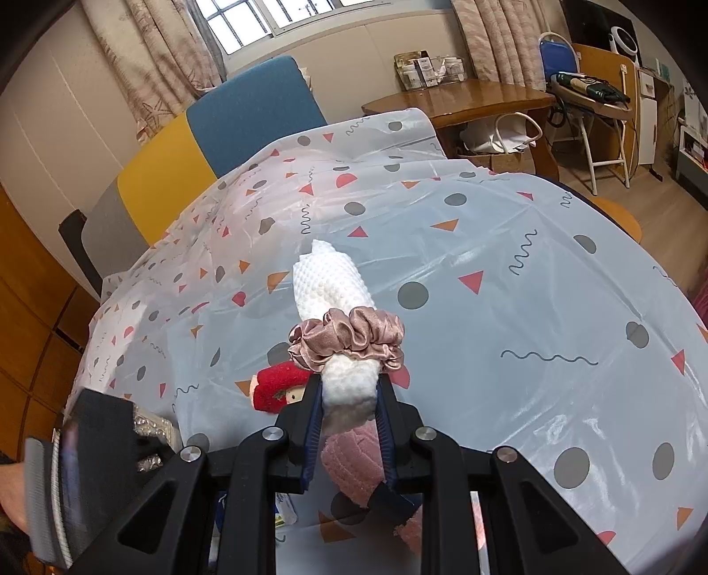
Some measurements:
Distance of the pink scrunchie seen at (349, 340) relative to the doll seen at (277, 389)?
Straight line: 5.0 in.
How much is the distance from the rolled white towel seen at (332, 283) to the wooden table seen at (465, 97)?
Around 33.0 in, point to point.
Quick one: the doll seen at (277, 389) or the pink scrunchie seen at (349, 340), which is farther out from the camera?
The doll is farther.
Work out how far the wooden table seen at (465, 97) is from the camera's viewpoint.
22.6 in.
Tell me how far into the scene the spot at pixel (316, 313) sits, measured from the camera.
I'd estimate 5.3 in.
